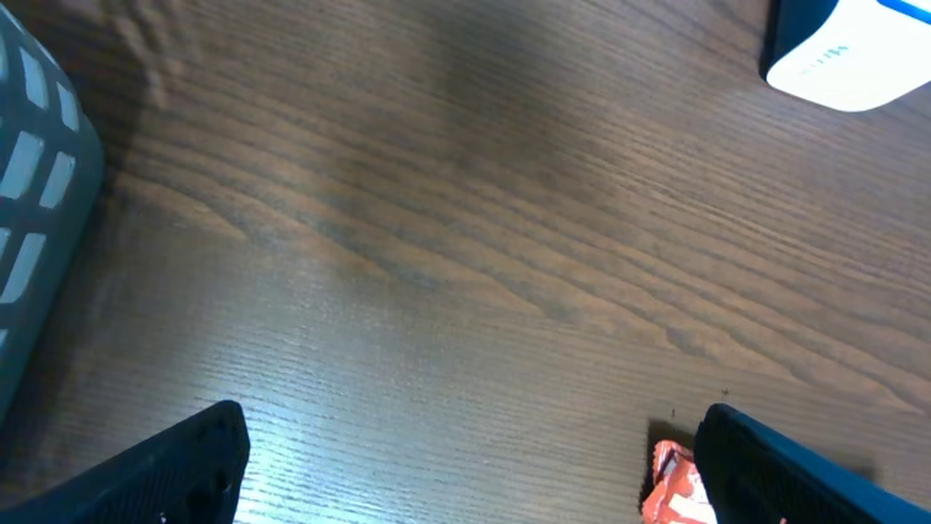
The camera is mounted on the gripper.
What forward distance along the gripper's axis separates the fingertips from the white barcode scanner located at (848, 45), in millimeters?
227 mm
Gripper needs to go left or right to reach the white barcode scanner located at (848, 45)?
Right
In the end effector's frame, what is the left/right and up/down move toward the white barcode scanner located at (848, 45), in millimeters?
Right 219 mm, then up 66 mm
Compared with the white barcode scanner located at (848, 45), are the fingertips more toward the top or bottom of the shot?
Bottom
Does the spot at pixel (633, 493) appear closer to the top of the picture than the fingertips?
No
